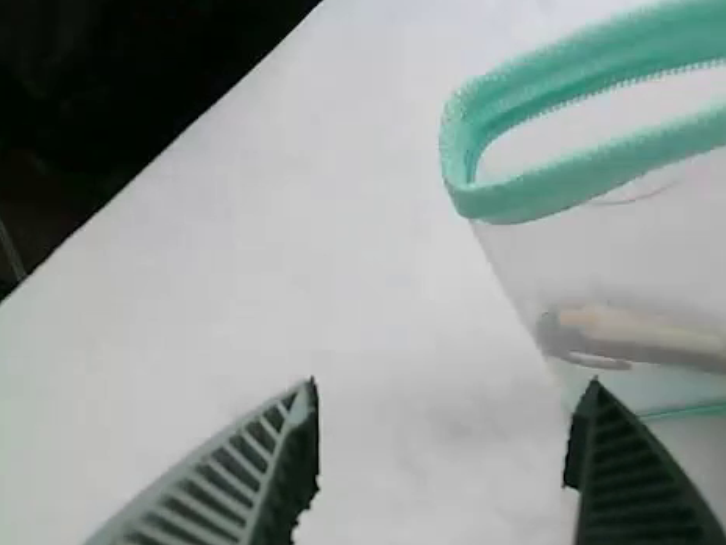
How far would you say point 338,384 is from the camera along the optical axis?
376 mm

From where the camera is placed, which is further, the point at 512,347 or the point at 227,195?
the point at 227,195

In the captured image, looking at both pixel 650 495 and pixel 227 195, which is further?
pixel 227 195

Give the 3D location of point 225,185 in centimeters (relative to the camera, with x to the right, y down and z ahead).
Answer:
(-9.1, -5.8, 46.9)

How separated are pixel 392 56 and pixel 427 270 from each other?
15.7 centimetres

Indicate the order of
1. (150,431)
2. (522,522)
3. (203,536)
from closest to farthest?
(203,536) < (522,522) < (150,431)

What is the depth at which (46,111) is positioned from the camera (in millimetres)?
736

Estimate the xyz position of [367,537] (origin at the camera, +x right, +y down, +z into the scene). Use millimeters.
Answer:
(2, 126, 335)

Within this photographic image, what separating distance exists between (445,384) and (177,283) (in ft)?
0.64

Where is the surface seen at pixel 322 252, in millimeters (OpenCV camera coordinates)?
(-24, -12, 416)

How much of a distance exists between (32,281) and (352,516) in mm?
304

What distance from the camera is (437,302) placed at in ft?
1.22

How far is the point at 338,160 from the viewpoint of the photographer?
440 mm

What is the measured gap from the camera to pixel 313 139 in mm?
455

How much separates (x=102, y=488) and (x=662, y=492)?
0.38 metres

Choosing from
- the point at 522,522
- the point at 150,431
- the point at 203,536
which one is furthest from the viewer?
the point at 150,431

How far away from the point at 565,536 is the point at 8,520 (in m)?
0.33

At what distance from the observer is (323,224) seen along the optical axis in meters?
0.42

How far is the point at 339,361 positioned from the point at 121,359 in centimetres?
15.3

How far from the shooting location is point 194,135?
500 mm

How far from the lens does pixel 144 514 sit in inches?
3.69

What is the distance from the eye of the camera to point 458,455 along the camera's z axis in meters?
0.34

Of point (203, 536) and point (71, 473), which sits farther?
point (71, 473)
